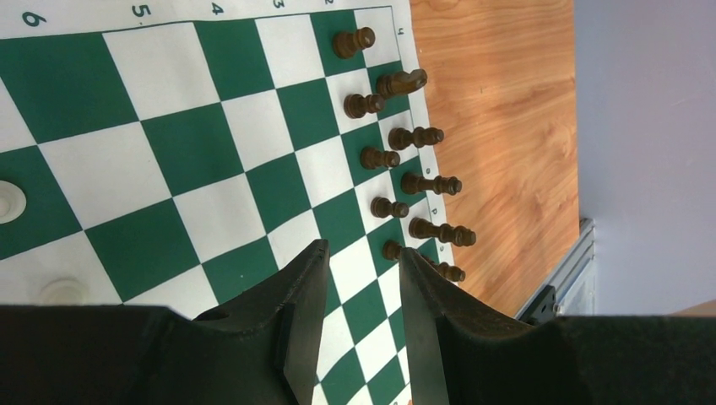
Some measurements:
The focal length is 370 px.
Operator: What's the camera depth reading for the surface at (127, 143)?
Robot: 0.159 m
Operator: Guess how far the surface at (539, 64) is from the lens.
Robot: 0.441 m
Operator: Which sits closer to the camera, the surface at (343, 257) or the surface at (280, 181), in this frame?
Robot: The surface at (280, 181)
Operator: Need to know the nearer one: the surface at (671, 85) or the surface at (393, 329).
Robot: The surface at (393, 329)
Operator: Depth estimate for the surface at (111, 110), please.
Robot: 0.154 m
